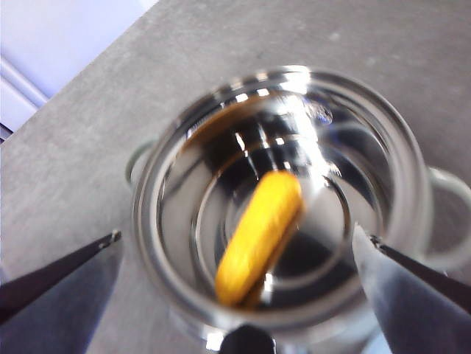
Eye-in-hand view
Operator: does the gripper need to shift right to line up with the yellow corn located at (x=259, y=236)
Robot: yes
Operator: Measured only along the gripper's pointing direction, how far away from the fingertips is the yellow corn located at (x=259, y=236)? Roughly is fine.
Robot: 6 inches
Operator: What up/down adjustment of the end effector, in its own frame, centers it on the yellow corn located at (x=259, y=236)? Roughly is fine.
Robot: down by 3 inches
